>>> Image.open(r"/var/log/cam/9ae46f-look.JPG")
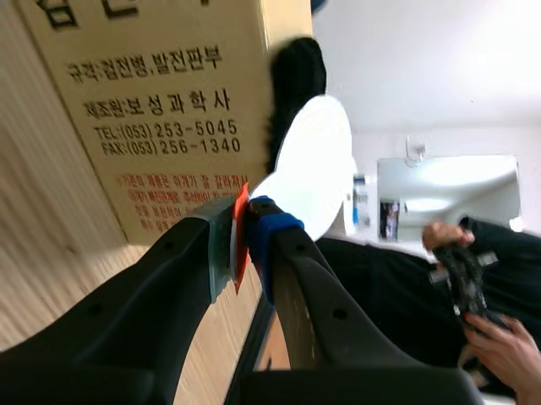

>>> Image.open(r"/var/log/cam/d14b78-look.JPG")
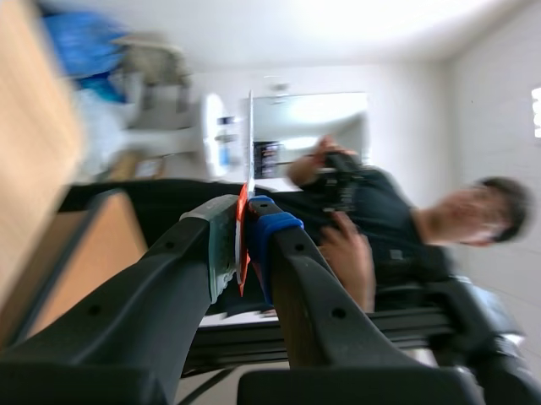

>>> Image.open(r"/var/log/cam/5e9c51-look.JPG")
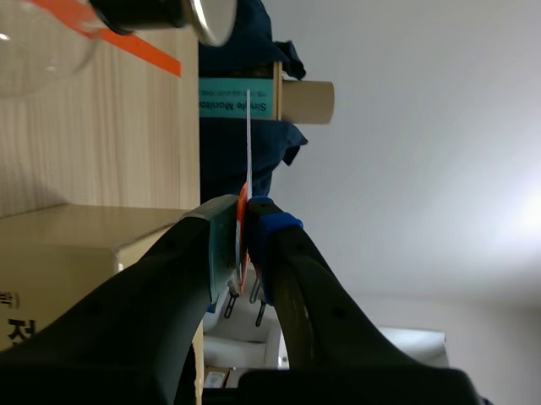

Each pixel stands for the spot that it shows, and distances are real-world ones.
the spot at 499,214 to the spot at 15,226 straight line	1.682 m.
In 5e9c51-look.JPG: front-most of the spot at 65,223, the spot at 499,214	The spot at 65,223.
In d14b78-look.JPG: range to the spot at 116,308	0.063 m.
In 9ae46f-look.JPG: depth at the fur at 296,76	0.122 m.
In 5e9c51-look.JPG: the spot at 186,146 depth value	0.485 m.
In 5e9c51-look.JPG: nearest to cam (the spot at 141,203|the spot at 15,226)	The spot at 15,226.
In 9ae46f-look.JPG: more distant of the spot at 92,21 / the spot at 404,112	The spot at 404,112.
